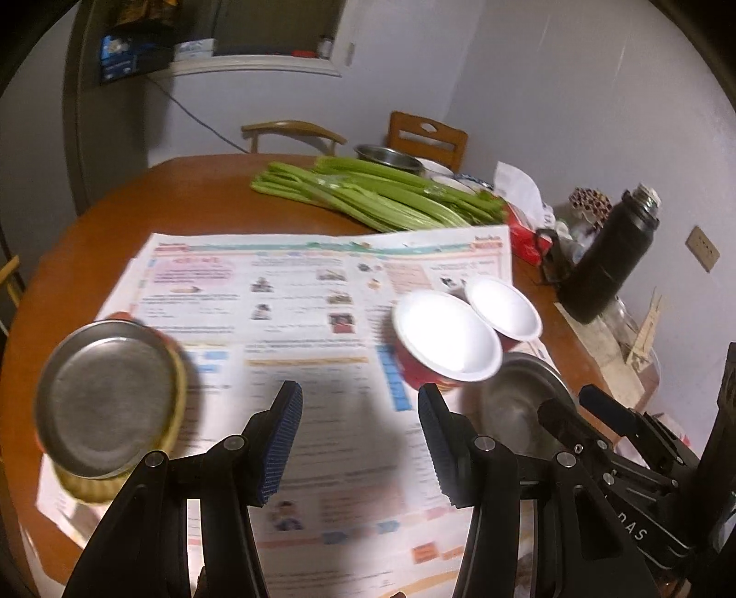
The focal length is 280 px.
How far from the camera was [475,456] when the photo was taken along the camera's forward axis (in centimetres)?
7.2

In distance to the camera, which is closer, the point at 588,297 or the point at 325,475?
the point at 325,475

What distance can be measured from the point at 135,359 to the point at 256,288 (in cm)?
15.6

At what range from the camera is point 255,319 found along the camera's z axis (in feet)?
0.881

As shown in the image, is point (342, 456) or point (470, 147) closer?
point (342, 456)

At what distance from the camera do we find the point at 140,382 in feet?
0.544

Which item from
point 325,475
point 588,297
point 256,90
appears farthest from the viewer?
point 256,90

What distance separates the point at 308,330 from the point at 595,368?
18.03 inches

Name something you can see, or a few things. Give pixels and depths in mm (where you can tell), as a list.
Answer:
- spread newspaper (295, 295): 303 mm
- steel plate (108, 396)

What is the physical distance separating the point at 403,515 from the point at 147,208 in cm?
55.9

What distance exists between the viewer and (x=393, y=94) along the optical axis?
3.625ft

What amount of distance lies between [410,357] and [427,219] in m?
0.257

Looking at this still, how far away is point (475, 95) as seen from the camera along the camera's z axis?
100.7 cm

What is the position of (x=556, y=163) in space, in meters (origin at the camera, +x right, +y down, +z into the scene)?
(0.714, -0.559, 0.756)

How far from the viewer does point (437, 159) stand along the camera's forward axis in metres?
1.214

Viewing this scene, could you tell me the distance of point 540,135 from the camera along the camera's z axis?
0.777 metres

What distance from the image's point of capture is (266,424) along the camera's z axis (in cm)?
8.6

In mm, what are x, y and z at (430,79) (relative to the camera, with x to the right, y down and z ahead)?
(349, -1220, 1063)
